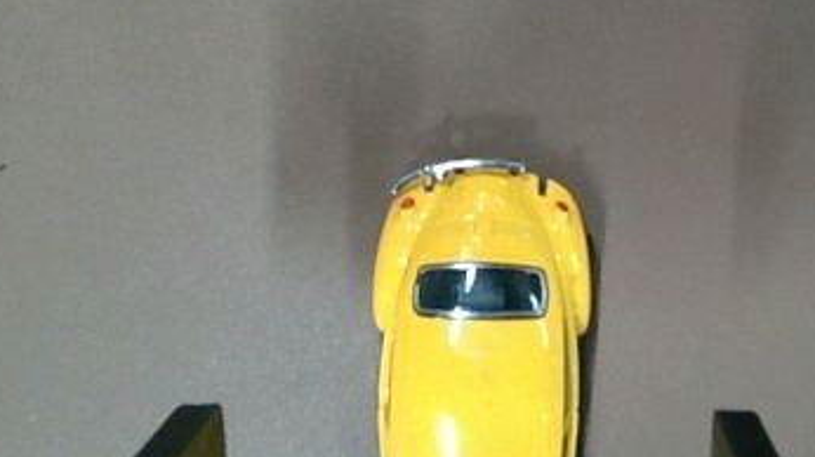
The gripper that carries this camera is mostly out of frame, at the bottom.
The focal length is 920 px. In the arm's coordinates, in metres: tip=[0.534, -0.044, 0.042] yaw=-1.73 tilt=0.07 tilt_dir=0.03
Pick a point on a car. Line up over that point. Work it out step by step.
Car: pixel (476, 444)
Where the gripper would land: (483, 393)
Offset right in the image: about -0.001 m
Offset up in the image: about -0.010 m
Image right, in the arm's axes = (cos(yaw), sin(yaw)) = (cos(-1.73), sin(-1.73)) = (-0.159, -0.987)
Image up, in the arm's axes = (-sin(yaw), cos(yaw)) = (0.987, -0.159)
Move = offset right * image right + offset up * image up = -0.001 * (-0.159, -0.987) + (-0.010) * (0.987, -0.159) = (-0.010, 0.003) m
Target = tip + move = (0.534, -0.044) + (-0.010, 0.003) = (0.524, -0.041) m
Distance to move = sqrt((-0.010)^2 + 0.003^2) = 0.010 m
Lined up to begin with (within 0.02 m)? 0.010 < 0.02, so yes
